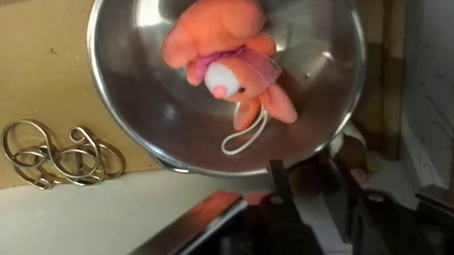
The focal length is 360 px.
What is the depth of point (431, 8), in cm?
14.3
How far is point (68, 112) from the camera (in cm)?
24.8
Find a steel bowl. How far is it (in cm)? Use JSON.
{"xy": [167, 112], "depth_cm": 20.7}
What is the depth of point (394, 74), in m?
0.199
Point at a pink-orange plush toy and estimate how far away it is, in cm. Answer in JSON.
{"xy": [217, 44], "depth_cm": 17.5}
